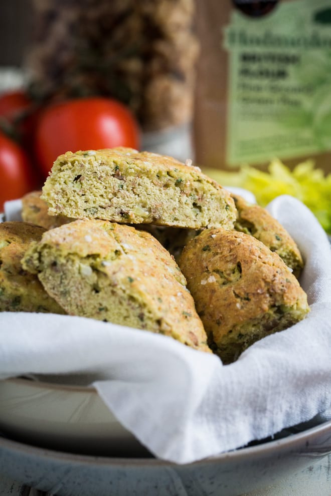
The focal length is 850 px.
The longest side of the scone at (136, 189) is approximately 80mm.
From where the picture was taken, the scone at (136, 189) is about 367mm away.
